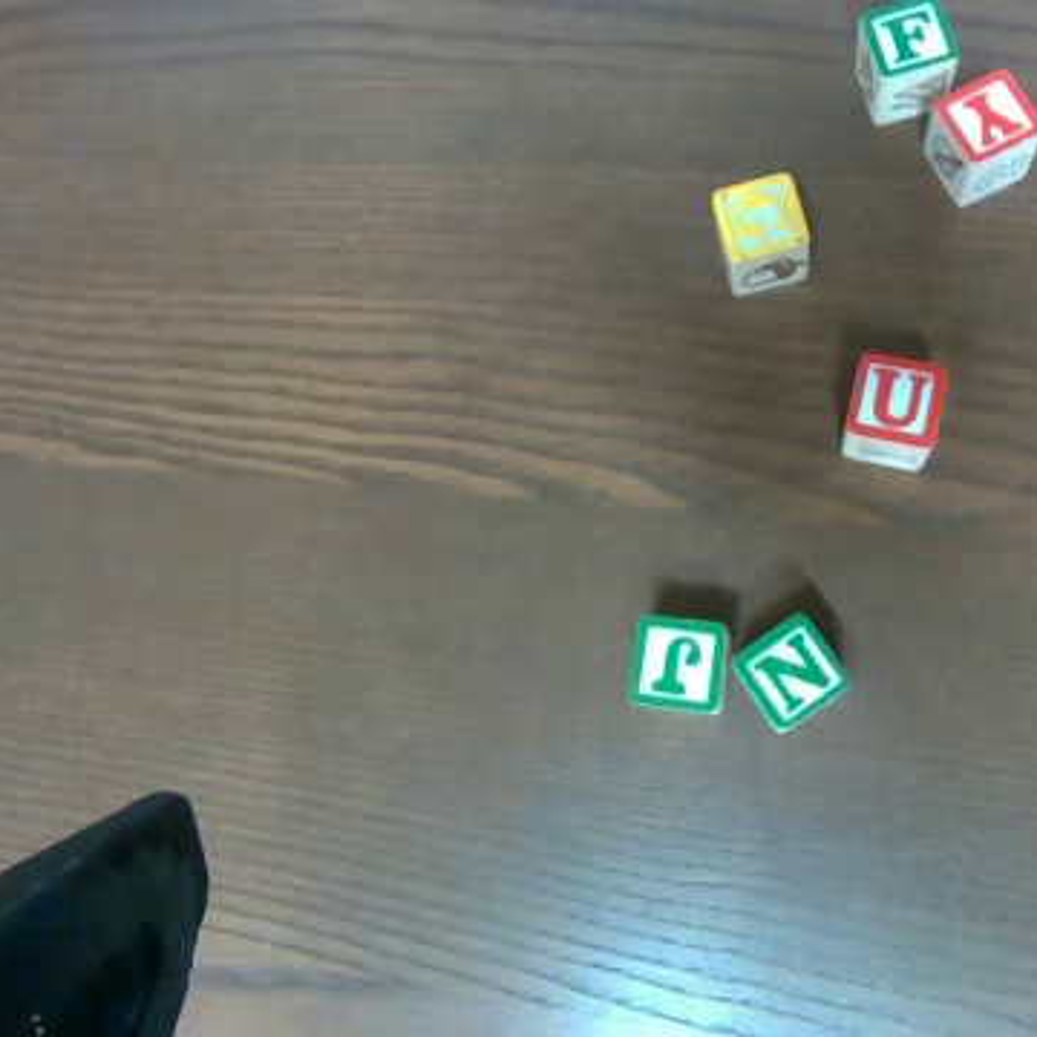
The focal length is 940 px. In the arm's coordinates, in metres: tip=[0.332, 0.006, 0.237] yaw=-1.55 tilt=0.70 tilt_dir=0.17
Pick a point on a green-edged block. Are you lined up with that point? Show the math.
Green-edged block: at (790, 672)
Spot straight below the gripper: (727, 775)
Error right in the picture ≈ 0.022 m
Error up in the picture ≈ 0.035 m
Picture right, in the arm's axes = (cos(yaw), sin(yaw)) = (cos(-1.55), sin(-1.55)) = (0.021, -1.000)
Picture up, in the arm's axes = (-sin(yaw), cos(yaw)) = (1.000, 0.021)
Move = error right × picture right + error up × picture up = 0.022 × (0.021, -1.000) + 0.035 × (1.000, 0.021) = (0.035, -0.021) m
New position = tip + move = (0.332, 0.006) + (0.035, -0.021) = (0.367, -0.015) m
Length of the move = √(0.035² + (-0.021)²) = 0.041 m
Lined up (within 0.02 m)? 0.041 ≥ 0.02, so no
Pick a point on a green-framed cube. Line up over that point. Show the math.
Green-framed cube: at (911, 70)
Spot straight below the gripper: (727, 775)
Error right in the picture ≈ 0.073 m
Error up in the picture ≈ 0.256 m
Picture right, in the arm's axes = (cos(yaw), sin(yaw)) = (cos(-1.55), sin(-1.55)) = (0.021, -1.000)
Picture up, in the arm's axes = (-sin(yaw), cos(yaw)) = (1.000, 0.021)
Move = error right × picture right + error up × picture up = 0.073 × (0.021, -1.000) + 0.256 × (1.000, 0.021) = (0.258, -0.068) m
New position = tip + move = (0.332, 0.006) + (0.258, -0.068) = (0.590, -0.062) m
Length of the move = √(0.258² + (-0.068)²) = 0.267 m
Lined up before moving (within 0.02 m)? 0.267 ≥ 0.02, so no
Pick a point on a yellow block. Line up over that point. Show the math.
Yellow block: at (759, 205)
Spot straight below the gripper: (727, 775)
Error right in the picture ≈ 0.015 m
Error up in the picture ≈ 0.204 m
Picture right, in the arm's axes = (cos(yaw), sin(yaw)) = (cos(-1.55), sin(-1.55)) = (0.021, -1.000)
Picture up, in the arm's axes = (-sin(yaw), cos(yaw)) = (1.000, 0.021)
Move = error right × picture right + error up × picture up = 0.015 × (0.021, -1.000) + 0.204 × (1.000, 0.021) = (0.204, -0.011) m
New position = tip + move = (0.332, 0.006) + (0.204, -0.011) = (0.536, -0.005) m
Length of the move = √(0.204² + (-0.011)²) = 0.204 m
Lined up before moving (within 0.02 m)? 0.204 ≥ 0.02, so no
